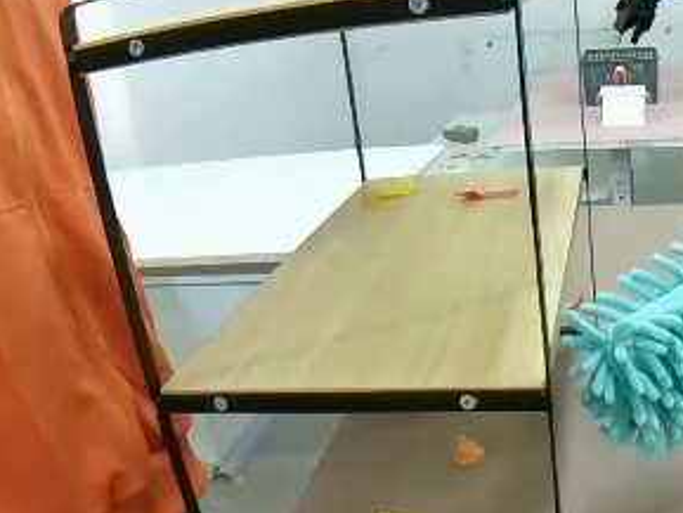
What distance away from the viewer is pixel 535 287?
488 mm

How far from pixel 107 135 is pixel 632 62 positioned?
4.403 ft

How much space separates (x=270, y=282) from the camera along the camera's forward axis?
0.566 metres

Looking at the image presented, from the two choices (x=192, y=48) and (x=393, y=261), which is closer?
(x=192, y=48)

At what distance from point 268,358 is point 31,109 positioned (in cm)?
34.2

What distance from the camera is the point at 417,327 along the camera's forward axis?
46.1 centimetres

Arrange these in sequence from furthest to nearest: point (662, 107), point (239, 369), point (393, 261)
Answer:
point (662, 107) > point (393, 261) > point (239, 369)

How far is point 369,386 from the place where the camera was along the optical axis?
0.404 metres

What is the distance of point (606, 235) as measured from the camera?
101.9cm

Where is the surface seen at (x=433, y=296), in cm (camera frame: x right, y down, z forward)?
(5.3, 2.3, 49.7)

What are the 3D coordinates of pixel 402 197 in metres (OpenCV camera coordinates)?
(0.050, -0.050, 0.712)

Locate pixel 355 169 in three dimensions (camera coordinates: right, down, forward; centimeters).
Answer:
(2.4, -15.9, 154.7)

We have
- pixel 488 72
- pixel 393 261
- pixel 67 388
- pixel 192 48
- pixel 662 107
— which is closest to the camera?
pixel 192 48

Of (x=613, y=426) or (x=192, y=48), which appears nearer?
(x=192, y=48)

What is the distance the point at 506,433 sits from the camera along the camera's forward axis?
0.639 metres

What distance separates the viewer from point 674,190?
3036 millimetres

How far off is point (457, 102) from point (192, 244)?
261.1 centimetres

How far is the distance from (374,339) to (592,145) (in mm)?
1628

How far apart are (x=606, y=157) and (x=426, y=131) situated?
1.795 metres

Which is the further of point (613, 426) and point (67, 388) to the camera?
point (67, 388)

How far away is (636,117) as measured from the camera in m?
2.046

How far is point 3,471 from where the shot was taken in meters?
0.582

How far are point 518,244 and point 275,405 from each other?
226 millimetres
